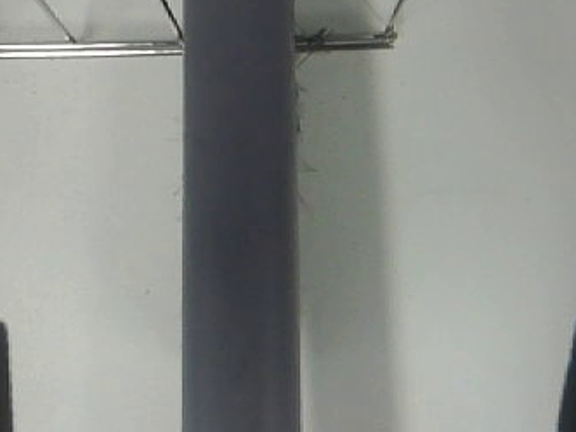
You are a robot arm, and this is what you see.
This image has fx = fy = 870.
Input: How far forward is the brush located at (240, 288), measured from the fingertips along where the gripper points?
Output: ~0.080 meters.
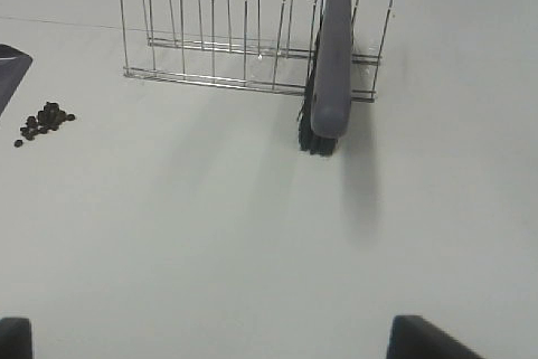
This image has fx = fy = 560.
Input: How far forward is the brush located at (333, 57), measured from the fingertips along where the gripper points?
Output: ~0.379 meters.
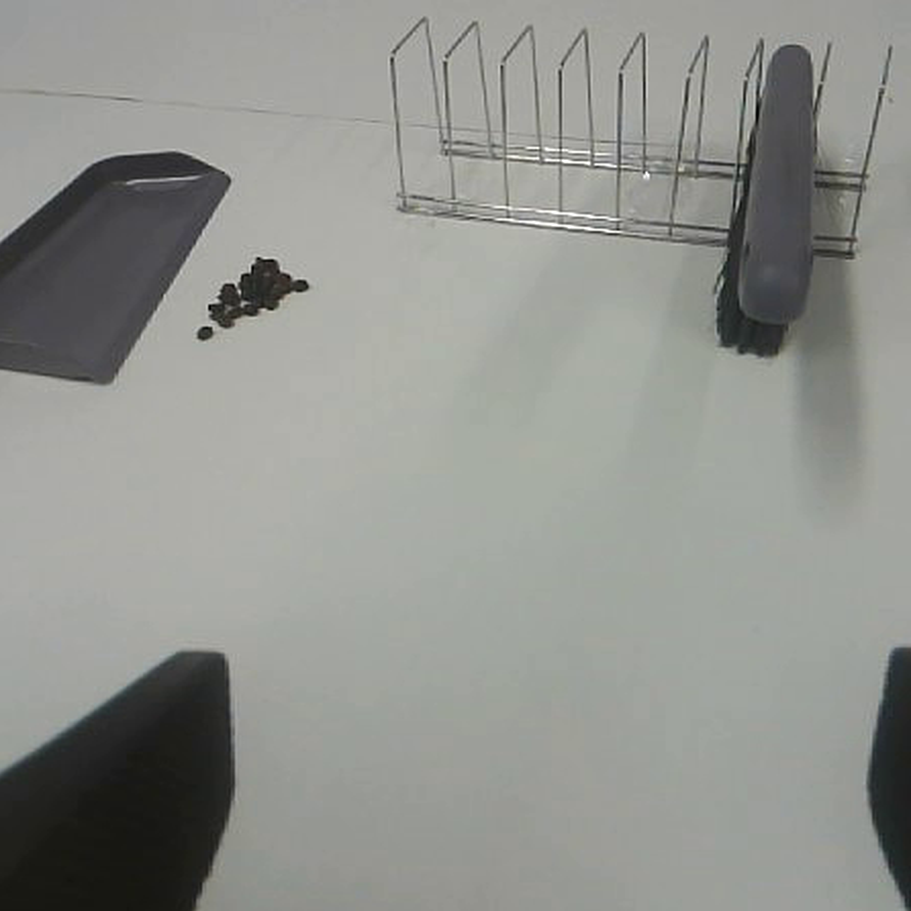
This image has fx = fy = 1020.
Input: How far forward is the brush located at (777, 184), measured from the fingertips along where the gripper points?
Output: ~0.369 meters.
